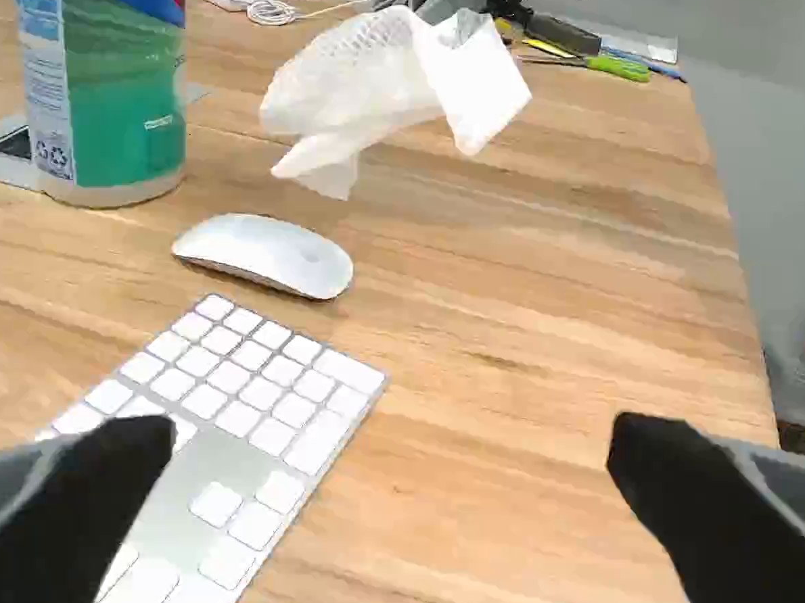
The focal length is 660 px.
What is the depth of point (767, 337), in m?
1.40
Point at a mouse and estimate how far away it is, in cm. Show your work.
Pixel: (266, 255)
Endpoints: (190, 229), (353, 278)
Span in pixels = √((353 − 190)² + (278 − 229)²) = 170 px
True span ≈ 10.8 cm
Depth = focal length × true span ÷ span in pixels = 660 × 10.8 ÷ 170 = 41.9 cm
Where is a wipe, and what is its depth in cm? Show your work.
Pixel: (391, 96)
Endpoints: (268, 134), (510, 54)
Span in pixels = √((510 − 268)² + (134 − 54)²) = 255 px
True span ≈ 12.0 cm
Depth = focal length × true span ÷ span in pixels = 660 × 12.0 ÷ 255 = 31.1 cm
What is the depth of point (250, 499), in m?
0.26
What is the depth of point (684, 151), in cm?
69.6
